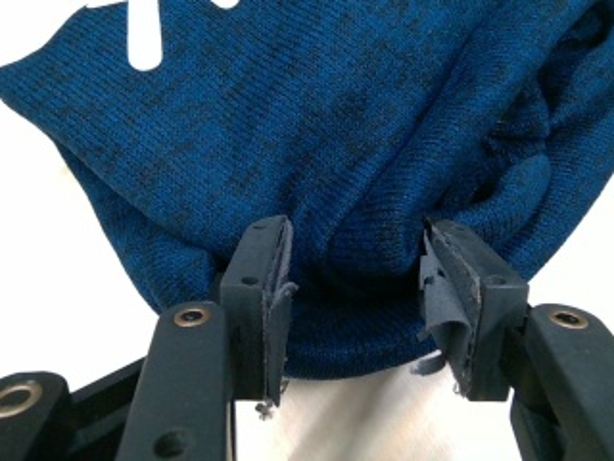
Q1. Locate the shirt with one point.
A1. column 346, row 123

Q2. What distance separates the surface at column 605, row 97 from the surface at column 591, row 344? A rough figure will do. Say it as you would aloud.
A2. Eleven centimetres.

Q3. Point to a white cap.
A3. Not in view.

